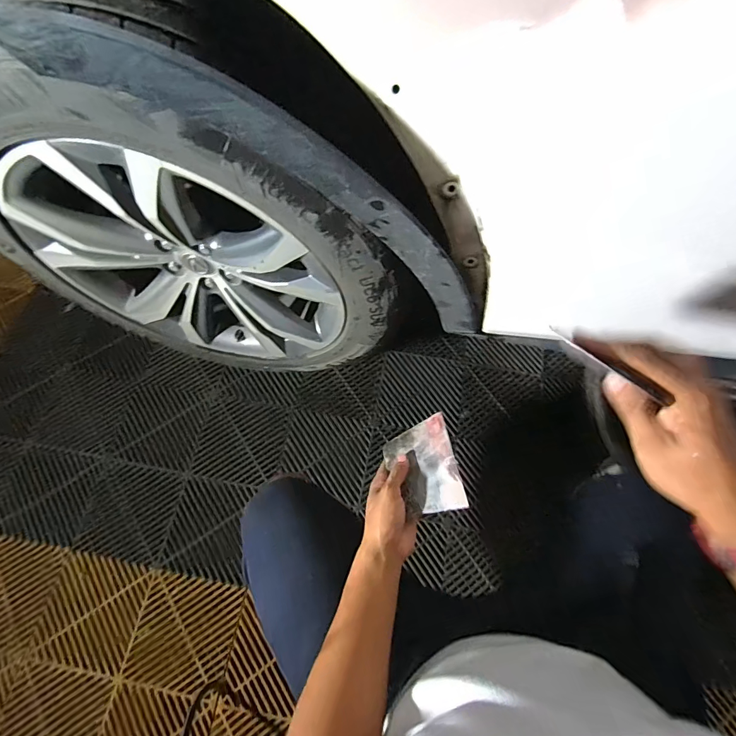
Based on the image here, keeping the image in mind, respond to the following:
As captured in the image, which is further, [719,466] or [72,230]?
[72,230]

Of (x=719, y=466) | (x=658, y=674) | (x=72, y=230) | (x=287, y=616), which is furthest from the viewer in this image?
(x=658, y=674)

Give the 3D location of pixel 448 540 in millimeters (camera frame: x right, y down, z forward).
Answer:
(175, 375, 906)

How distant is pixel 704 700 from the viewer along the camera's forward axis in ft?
2.618

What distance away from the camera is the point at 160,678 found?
2.609 ft

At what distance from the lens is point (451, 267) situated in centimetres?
47.4

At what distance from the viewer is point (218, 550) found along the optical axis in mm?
888

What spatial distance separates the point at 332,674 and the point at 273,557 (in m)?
0.181

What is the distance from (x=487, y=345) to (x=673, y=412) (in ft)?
2.594

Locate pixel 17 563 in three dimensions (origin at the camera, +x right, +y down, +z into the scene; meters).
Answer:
(-0.753, 0.420, 0.895)

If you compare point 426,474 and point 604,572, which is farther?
point 604,572

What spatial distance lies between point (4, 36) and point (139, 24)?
0.165 meters

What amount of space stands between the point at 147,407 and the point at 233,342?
28.7 centimetres

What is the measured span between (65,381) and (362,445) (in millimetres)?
786

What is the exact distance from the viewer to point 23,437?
985 mm

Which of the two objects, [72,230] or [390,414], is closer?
[72,230]

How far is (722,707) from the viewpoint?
0.785m

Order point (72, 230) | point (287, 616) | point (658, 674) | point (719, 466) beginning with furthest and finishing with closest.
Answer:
point (658, 674) → point (72, 230) → point (287, 616) → point (719, 466)

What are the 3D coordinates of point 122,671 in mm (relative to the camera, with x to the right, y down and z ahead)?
(-474, 585, 801)

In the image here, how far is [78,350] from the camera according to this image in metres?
1.114

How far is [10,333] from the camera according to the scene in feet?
3.714

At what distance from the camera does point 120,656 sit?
81.3cm

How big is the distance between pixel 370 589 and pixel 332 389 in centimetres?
59.8
